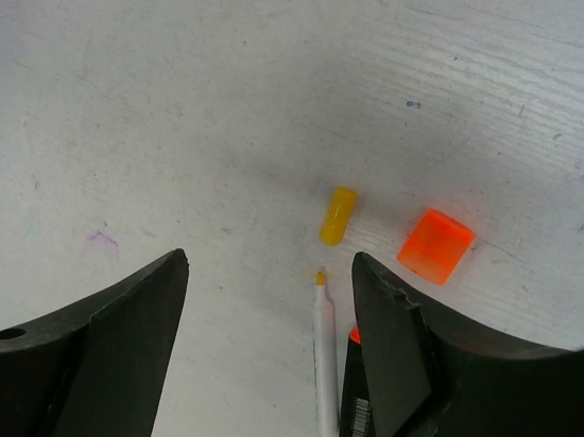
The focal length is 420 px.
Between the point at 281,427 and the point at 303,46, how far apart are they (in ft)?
0.783

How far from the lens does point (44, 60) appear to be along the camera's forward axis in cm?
27.6

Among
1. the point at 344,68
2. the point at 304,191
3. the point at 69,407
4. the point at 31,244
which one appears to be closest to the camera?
the point at 69,407

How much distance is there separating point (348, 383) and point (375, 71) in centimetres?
17.1

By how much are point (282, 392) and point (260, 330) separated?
4.5 cm

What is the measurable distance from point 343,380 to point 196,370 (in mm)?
106

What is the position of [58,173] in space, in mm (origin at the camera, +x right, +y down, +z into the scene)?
(-167, -32, 294)

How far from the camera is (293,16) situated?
214mm

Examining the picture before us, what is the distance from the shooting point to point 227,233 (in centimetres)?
25.7

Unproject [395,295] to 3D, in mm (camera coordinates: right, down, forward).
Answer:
(25, 19, 103)

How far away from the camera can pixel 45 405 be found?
6.4 cm

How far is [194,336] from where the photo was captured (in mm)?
285

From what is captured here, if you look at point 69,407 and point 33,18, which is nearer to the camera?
point 69,407

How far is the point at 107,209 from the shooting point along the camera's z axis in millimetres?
286

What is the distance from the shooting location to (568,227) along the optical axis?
19.4 cm

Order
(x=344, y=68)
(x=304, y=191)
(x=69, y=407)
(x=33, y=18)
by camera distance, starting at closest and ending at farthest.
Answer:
(x=69, y=407) < (x=344, y=68) < (x=304, y=191) < (x=33, y=18)

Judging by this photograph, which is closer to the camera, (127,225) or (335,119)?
(335,119)

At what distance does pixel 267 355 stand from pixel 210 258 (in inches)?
2.86

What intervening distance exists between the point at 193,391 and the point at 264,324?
0.281 feet

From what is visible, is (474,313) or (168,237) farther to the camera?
(168,237)

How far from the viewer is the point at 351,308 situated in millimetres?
240

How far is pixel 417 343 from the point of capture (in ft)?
0.263

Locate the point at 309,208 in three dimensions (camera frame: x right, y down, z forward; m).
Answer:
(0.010, -0.006, 0.235)
